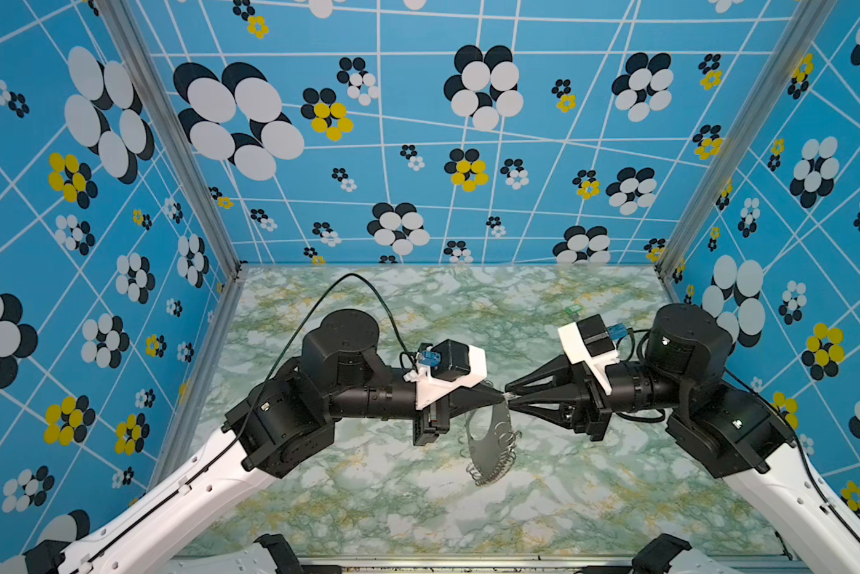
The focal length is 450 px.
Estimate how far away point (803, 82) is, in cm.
81.3
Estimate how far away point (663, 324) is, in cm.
46.2
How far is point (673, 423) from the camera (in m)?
0.478
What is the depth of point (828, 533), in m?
0.404
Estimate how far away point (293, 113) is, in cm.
94.1
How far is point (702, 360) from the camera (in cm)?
44.4
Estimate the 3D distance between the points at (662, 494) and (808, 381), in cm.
32.4
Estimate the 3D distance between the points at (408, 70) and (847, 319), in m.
0.877
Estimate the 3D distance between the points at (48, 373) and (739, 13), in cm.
127.0
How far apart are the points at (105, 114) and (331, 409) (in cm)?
69.5
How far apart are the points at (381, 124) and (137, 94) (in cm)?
46.5
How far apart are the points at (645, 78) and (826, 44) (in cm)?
27.5
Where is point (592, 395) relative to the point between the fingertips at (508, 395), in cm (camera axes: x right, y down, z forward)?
8.4, -0.9, -4.1
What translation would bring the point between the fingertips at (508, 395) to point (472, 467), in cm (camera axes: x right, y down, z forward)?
-2.9, 12.8, 12.2
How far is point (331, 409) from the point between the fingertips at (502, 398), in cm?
19.4
